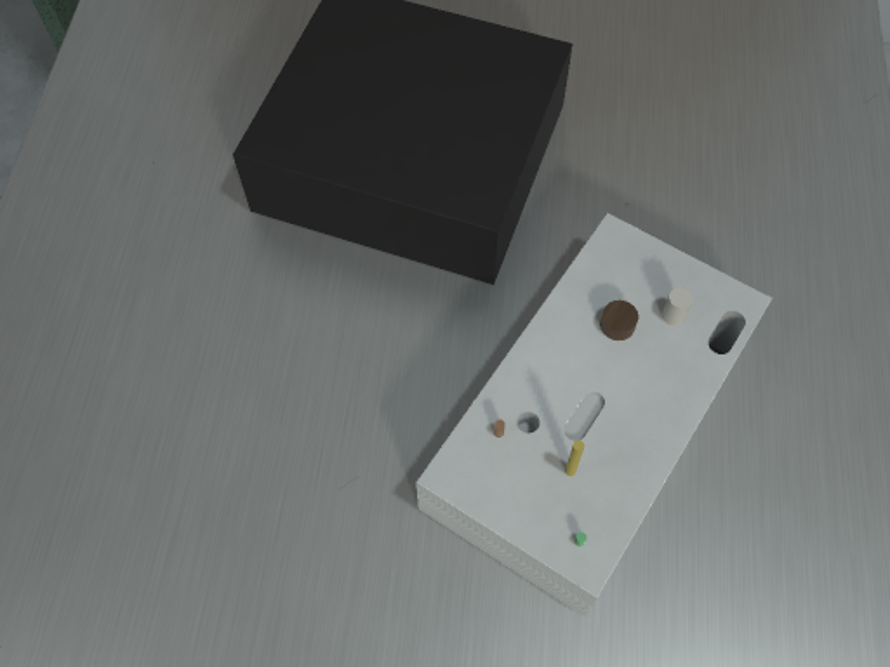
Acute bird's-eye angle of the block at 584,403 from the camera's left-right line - 56°
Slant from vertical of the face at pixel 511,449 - 90°
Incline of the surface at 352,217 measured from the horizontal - 90°
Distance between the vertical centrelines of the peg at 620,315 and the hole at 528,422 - 8 cm
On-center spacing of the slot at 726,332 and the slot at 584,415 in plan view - 10 cm
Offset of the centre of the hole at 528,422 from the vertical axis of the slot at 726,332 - 13 cm
